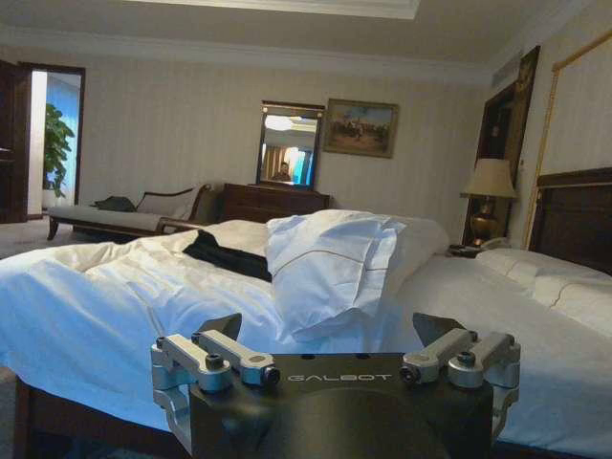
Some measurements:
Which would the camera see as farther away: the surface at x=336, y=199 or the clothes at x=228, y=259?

surface at x=336, y=199

